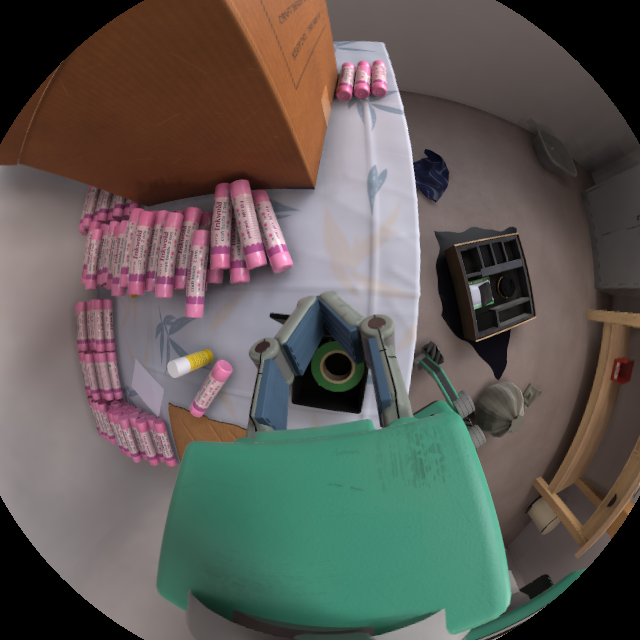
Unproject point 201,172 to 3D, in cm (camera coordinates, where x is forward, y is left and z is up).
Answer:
(21.0, 15.3, 19.0)

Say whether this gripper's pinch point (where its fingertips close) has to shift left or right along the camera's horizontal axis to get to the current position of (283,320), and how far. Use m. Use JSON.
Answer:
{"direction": "left", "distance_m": 0.028}

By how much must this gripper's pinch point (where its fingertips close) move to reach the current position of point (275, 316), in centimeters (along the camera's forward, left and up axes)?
(2.7, 3.3, 0.1)

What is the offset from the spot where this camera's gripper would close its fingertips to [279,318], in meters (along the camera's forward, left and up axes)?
(0.027, 0.030, 0.000)

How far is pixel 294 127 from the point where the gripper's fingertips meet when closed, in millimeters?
174

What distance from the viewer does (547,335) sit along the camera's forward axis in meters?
0.77

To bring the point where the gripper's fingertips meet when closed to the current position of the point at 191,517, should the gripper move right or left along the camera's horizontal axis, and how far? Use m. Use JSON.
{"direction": "left", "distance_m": 0.030}

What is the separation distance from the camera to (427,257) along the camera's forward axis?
34.08 inches

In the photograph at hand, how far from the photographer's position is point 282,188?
26.3cm

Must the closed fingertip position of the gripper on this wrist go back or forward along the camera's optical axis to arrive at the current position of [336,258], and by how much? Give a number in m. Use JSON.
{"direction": "forward", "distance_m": 0.135}

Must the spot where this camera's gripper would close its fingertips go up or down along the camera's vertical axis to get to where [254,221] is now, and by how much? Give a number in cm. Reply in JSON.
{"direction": "up", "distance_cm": 11.8}

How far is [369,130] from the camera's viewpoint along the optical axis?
23.6 centimetres

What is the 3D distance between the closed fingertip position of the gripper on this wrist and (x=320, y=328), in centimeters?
0.7

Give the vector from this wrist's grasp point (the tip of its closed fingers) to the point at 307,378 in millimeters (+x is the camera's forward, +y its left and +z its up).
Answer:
(151, 18, -77)

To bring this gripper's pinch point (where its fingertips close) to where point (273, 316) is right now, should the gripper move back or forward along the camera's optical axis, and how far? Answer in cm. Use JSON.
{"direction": "forward", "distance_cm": 2.7}

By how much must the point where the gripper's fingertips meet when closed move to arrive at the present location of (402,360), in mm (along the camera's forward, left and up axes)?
(133, -102, -52)

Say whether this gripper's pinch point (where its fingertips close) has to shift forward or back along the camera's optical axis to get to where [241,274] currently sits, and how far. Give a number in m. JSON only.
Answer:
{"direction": "forward", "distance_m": 0.132}
